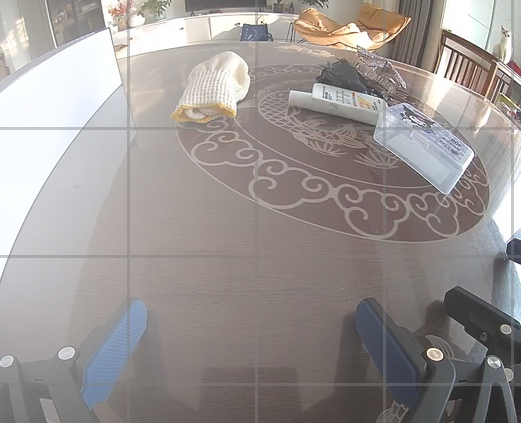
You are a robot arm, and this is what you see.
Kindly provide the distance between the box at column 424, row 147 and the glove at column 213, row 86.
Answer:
Approximately 18.5 cm
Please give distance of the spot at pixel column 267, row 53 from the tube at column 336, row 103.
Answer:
Approximately 25.6 cm
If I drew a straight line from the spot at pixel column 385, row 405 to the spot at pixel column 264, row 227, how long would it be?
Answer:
Approximately 11.7 cm
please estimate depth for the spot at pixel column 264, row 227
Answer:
Approximately 14.3 cm
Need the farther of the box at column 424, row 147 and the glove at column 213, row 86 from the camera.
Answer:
The glove
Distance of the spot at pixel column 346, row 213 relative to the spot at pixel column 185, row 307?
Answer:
Approximately 11.0 cm
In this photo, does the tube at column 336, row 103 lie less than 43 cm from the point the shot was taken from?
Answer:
Yes
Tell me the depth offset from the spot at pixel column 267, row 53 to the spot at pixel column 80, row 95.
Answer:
Approximately -18.0 cm
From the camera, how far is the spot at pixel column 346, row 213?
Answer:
Approximately 15.2 cm
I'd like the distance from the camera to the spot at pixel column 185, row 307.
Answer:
Approximately 11.1 cm
